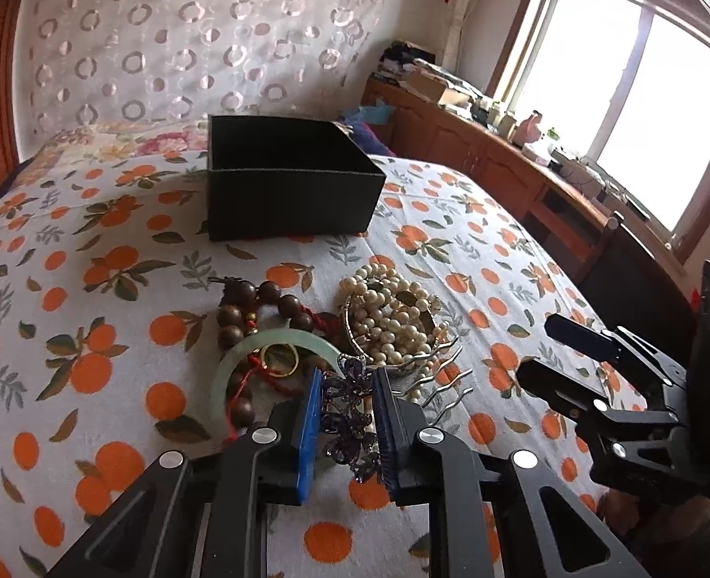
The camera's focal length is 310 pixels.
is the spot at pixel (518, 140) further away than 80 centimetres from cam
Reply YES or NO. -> YES.
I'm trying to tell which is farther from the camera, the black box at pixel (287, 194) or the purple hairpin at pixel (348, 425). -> The black box.
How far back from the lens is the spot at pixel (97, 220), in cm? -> 18.3 centimetres.
